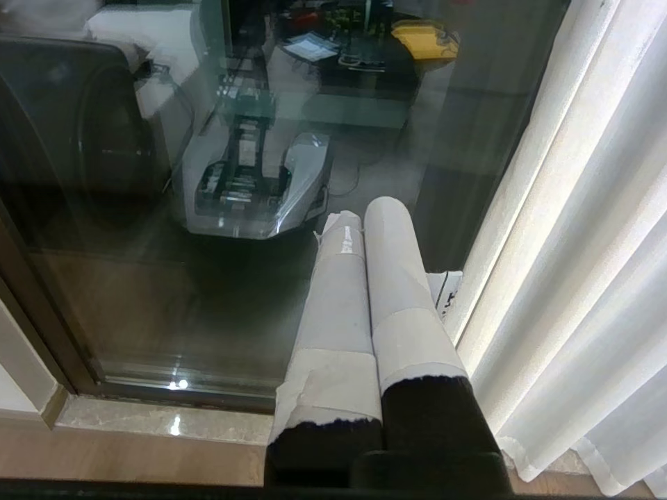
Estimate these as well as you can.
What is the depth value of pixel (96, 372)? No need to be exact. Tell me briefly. It's about 1087 millimeters away.
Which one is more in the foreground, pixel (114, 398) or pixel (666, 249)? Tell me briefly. The closer one is pixel (666, 249).
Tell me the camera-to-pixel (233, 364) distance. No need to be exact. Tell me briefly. Approximately 1084 millimeters.
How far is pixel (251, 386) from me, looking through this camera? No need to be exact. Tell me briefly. It's about 1148 millimeters away.
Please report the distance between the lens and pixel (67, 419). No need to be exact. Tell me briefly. About 1073 millimeters from the camera.
